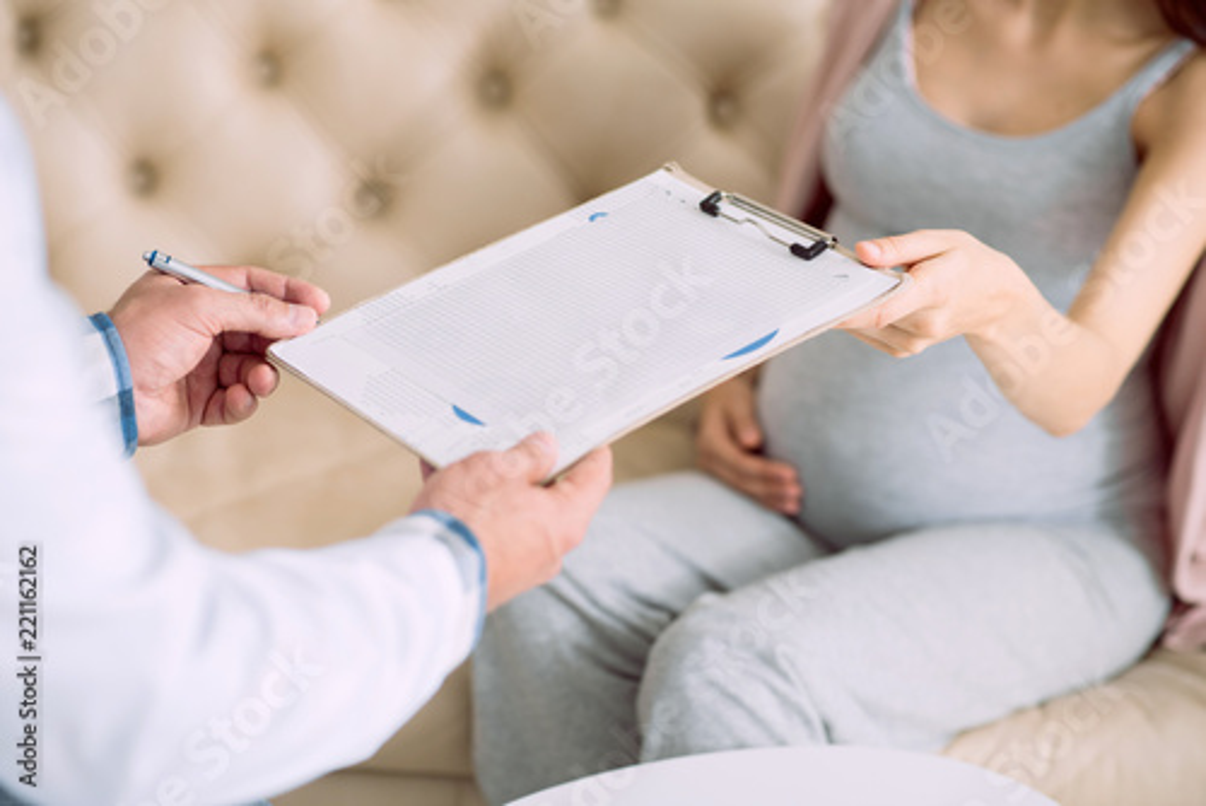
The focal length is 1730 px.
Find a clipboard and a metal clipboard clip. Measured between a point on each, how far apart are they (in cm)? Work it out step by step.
Clipboard: pixel (587, 319), depth ≈ 99.4 cm
Metal clipboard clip: pixel (775, 218), depth ≈ 108.0 cm
Difference in the image plane ≈ 13.5 cm
Depth difference = 108.0 - 99.4 = 8.6 cm
Total distance = √(difference in the image plane² + depth difference²) = √(13.5² + 8.6²) = 16.0 cm
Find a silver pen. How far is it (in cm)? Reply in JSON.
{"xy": [189, 273], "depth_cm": 105.6}
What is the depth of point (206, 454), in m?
1.482
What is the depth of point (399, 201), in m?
1.582
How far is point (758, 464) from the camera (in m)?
1.361
